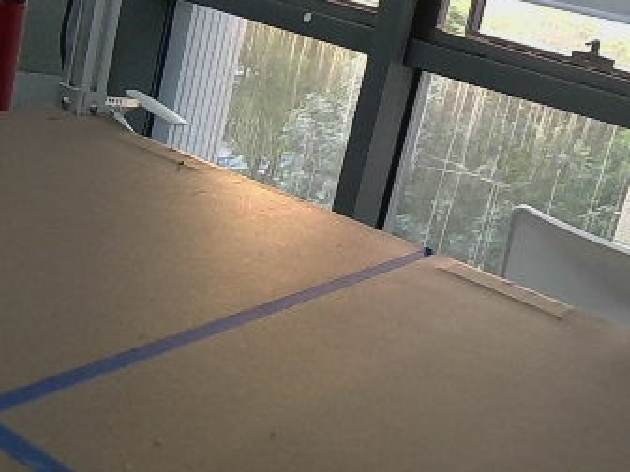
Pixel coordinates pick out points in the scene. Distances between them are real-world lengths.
Prompt: Distance of the spot at (x=450, y=263) relative to the spot at (x=239, y=336)?
Response: 24.3 cm

Prompt: So how far away from us is the spot at (x=239, y=336) in this picture?
Response: 46.5 cm

Prompt: Which is at a greater distance from the camera, the spot at (x=450, y=263) or the spot at (x=615, y=416)?
Response: The spot at (x=450, y=263)

Prompt: How far away from the viewer does the spot at (x=625, y=94) sit?
Response: 195.5 cm

Prompt: Guess how far the spot at (x=460, y=141) is from the lens.
Response: 222.9 cm

Prompt: Range to the spot at (x=345, y=459)?
Response: 37.2 cm

Prompt: is the spot at (x=105, y=469) closer than 10 cm to the camera
Response: No

